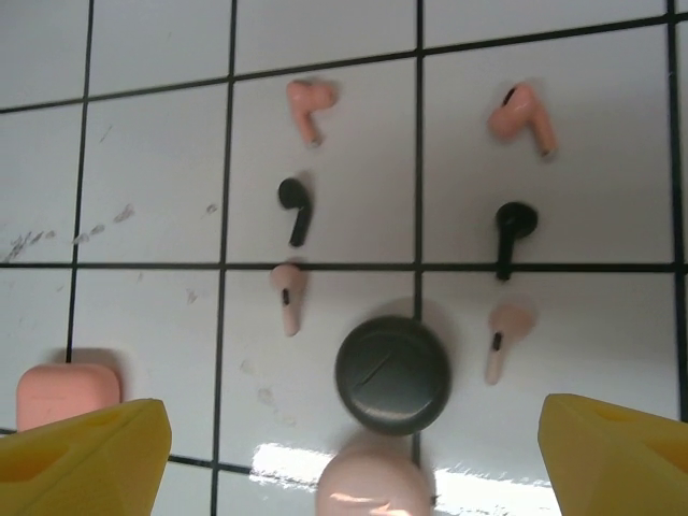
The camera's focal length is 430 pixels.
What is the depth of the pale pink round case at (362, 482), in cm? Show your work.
Physical size ≈ 4.4 cm
Endpoints: (318, 482), (425, 482)
Size in pixels = 425 - 318 = 107 px
Depth = focal length * physical size / size in pixels = 430 * 4.4 / 107 = 17.7 cm
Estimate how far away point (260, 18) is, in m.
0.223
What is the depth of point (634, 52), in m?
0.171
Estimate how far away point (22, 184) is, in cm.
26.4
